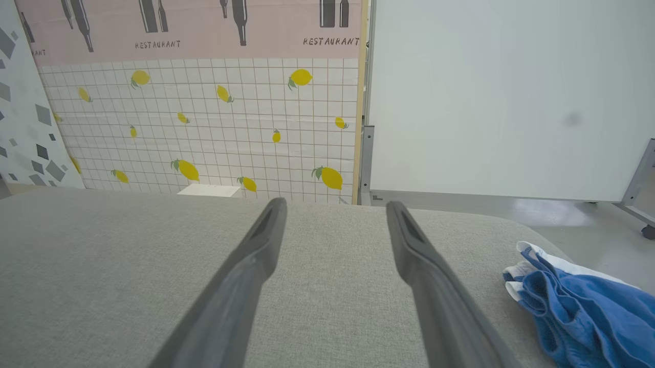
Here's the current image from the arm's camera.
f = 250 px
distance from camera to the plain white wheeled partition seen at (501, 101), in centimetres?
95.7 centimetres.
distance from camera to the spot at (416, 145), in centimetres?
106.5 centimetres.
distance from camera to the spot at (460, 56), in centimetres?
91.5 centimetres.
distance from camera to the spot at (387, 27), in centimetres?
90.6 centimetres.
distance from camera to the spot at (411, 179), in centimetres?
112.7 centimetres.
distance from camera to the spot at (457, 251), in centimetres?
34.2 centimetres.
